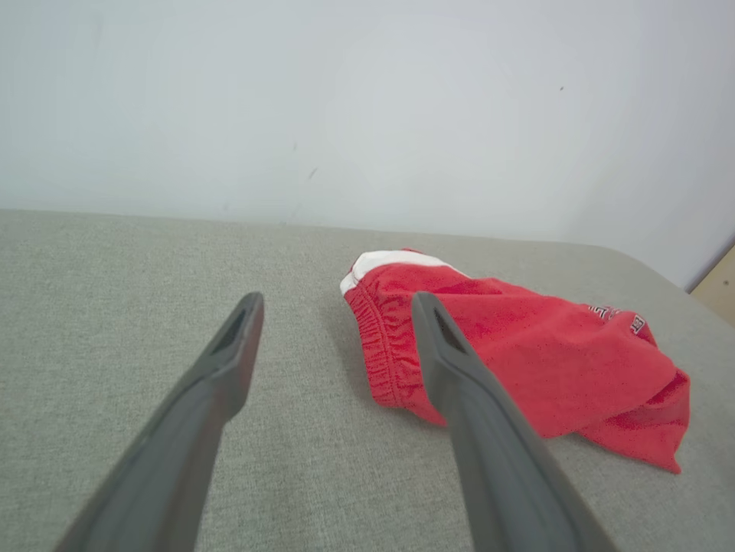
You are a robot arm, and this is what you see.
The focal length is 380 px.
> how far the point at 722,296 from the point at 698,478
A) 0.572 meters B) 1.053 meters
B) 1.053 meters
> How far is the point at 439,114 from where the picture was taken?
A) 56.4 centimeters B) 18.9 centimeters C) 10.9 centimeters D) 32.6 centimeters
A) 56.4 centimeters
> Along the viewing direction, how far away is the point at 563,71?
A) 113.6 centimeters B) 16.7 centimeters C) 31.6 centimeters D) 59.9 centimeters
D) 59.9 centimeters
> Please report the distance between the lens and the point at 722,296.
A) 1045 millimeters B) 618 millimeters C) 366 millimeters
A) 1045 millimeters
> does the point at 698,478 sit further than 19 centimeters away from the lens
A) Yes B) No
A) Yes
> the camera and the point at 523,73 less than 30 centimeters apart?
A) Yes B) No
B) No
